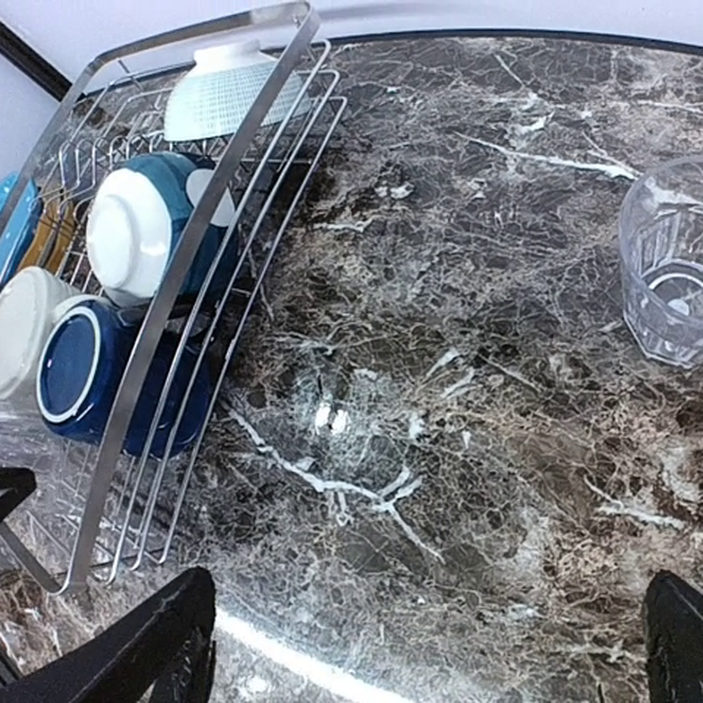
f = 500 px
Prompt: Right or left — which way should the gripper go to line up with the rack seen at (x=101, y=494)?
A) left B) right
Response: A

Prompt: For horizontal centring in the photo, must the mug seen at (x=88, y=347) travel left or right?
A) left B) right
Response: B

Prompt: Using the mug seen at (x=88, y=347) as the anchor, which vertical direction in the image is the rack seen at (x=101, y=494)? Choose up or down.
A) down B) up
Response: A

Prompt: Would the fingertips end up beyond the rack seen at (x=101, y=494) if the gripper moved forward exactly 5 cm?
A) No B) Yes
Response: A

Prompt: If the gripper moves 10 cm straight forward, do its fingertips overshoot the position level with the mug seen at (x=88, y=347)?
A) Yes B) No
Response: B

